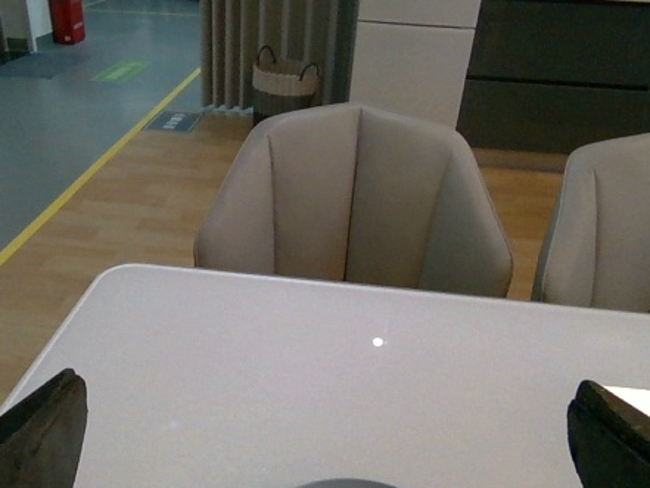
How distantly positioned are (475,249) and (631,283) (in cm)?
24.3

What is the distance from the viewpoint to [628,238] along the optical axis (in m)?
0.893

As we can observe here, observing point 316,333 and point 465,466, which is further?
point 316,333

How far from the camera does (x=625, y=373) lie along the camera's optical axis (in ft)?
2.254

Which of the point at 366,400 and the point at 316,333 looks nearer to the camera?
the point at 366,400

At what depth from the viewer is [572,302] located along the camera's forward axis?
34.26 inches

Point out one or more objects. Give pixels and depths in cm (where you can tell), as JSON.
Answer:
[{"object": "woven basket", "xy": [283, 77]}, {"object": "counter", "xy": [391, 366], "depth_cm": 66.4}]

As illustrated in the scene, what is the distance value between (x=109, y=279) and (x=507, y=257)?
1.845 ft

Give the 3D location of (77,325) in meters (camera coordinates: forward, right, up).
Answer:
(0.685, -0.300, -0.098)

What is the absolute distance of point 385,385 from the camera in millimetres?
635

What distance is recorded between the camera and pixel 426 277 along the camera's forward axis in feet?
3.086

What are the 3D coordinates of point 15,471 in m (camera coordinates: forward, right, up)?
(0.072, -0.040, -0.030)

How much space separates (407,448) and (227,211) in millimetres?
475

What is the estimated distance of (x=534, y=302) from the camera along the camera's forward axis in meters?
0.802

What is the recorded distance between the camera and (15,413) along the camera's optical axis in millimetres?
79

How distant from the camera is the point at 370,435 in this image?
0.563 metres

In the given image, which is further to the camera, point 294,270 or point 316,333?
point 294,270

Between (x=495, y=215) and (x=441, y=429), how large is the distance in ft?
1.334
